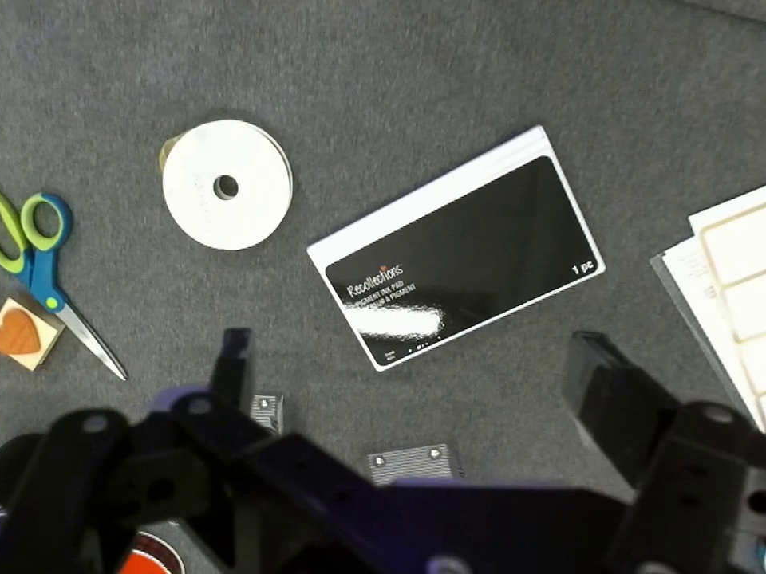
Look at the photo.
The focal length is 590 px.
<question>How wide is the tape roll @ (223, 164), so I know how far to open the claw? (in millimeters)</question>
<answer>102</answer>
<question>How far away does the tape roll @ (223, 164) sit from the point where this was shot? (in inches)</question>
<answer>17.6</answer>
